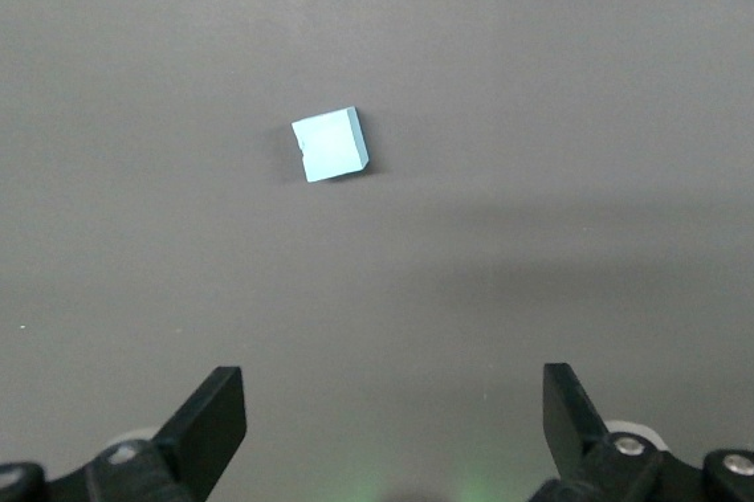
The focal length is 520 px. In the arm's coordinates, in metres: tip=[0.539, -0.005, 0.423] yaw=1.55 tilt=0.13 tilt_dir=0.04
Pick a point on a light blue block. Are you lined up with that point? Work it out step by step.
Light blue block: at (331, 139)
Going straight down, the gripper lands at: (415, 177)
Gap right in the image ≈ -0.083 m
Gap up in the image ≈ 0.049 m
Image right, in the arm's axes = (cos(yaw), sin(yaw)) = (cos(1.55), sin(1.55)) = (0.021, 1.000)
Image up, in the arm's axes = (-sin(yaw), cos(yaw)) = (-1.000, 0.021)
Move = gap right × image right + gap up × image up = -0.083 × (0.021, 1.000) + 0.049 × (-1.000, 0.021) = (-0.051, -0.082) m
Target = tip + move = (0.539, -0.005) + (-0.051, -0.082) = (0.488, -0.087) m
Distance to move = √((-0.051)² + (-0.082)²) = 0.097 m
Lined up (within 0.02 m)? 0.097 ≥ 0.02, so no
